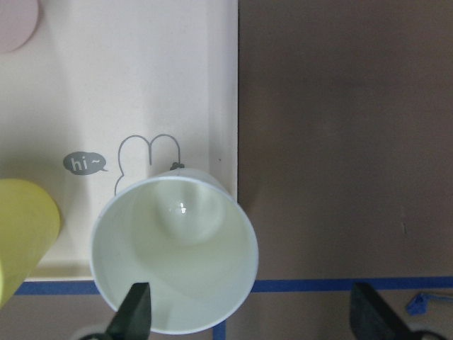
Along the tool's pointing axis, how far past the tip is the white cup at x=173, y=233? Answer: about 8 cm
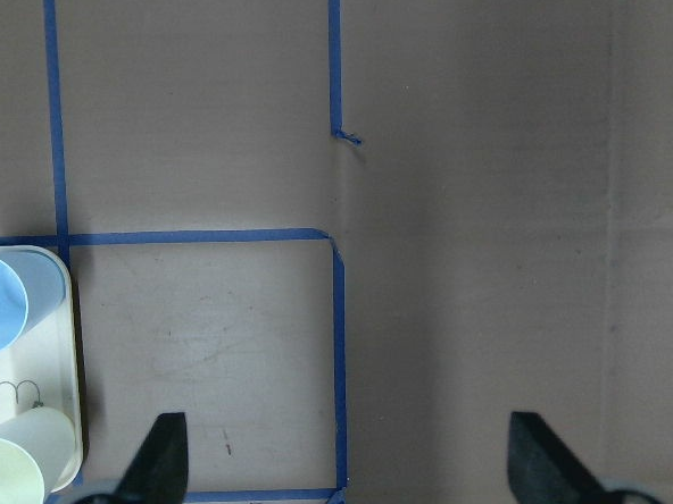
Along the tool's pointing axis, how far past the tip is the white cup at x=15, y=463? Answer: about 29 cm
